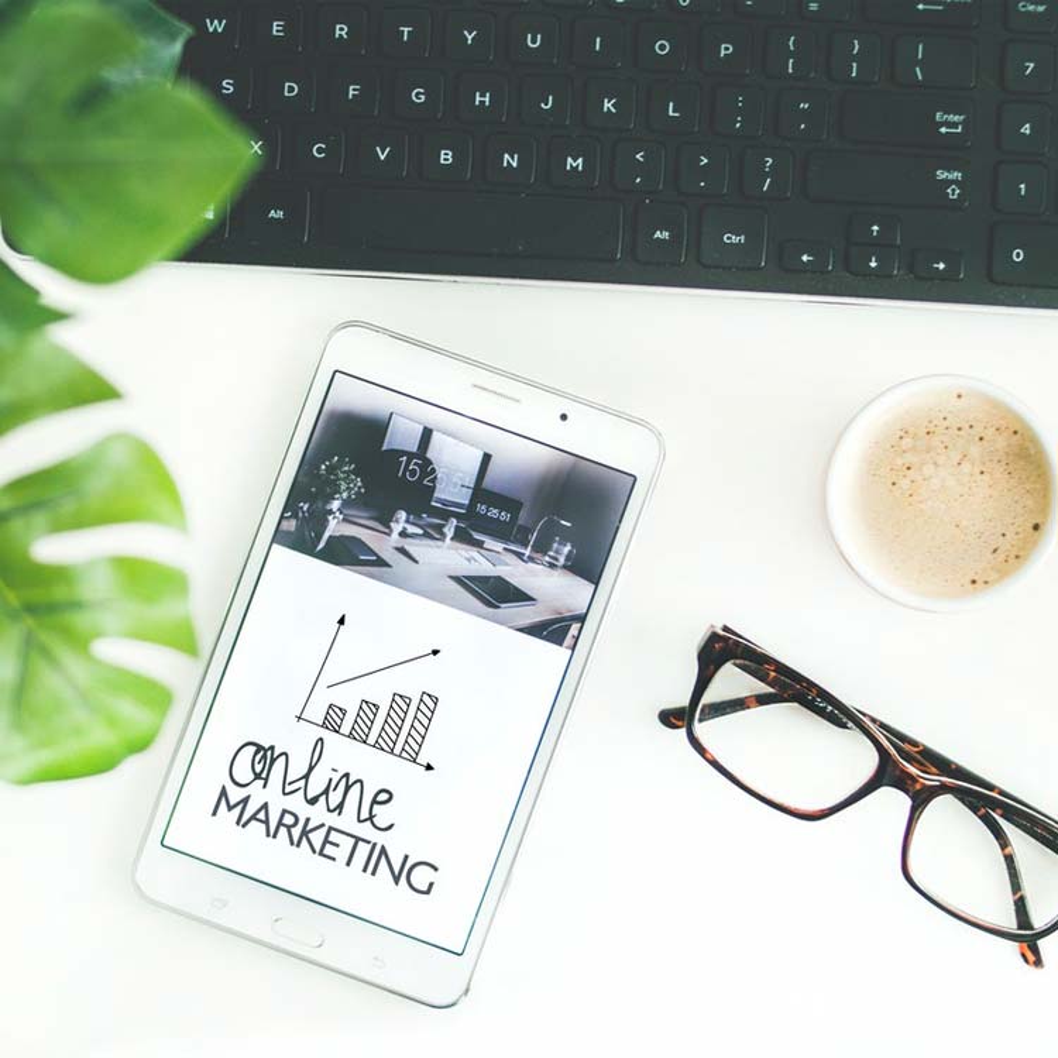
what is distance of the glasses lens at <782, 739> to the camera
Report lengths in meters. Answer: 0.533
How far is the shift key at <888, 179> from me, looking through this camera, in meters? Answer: 0.502
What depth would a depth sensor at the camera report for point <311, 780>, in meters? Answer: 0.522
